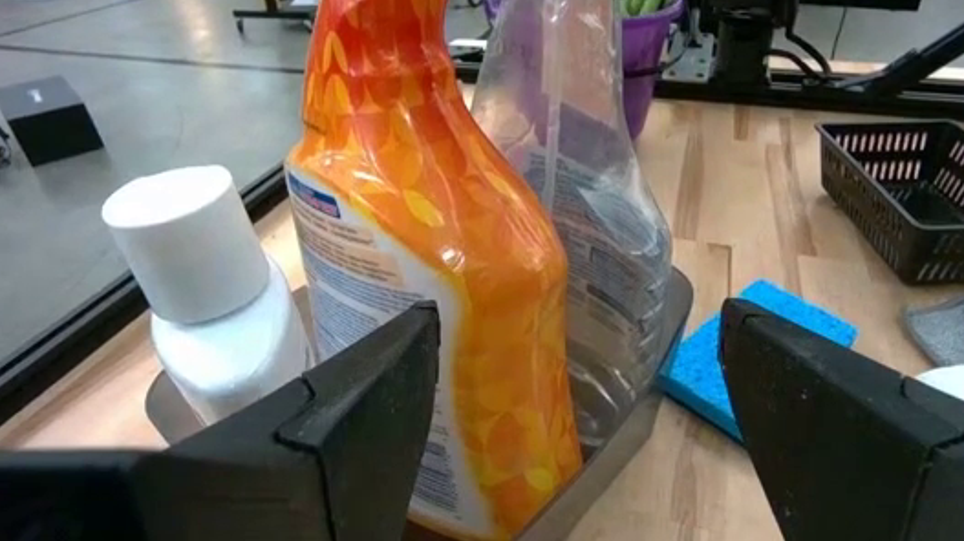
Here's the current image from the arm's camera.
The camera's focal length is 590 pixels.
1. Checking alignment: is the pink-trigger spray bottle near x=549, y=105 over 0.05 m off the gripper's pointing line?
no
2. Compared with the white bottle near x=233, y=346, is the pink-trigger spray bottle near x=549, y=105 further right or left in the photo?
right
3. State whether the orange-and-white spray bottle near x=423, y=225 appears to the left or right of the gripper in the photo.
left
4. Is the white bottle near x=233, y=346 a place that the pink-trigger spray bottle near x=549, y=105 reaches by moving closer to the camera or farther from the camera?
closer
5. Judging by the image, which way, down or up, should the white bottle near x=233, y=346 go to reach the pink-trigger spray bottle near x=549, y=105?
up
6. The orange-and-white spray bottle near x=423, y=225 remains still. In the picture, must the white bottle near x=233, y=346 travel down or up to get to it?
up
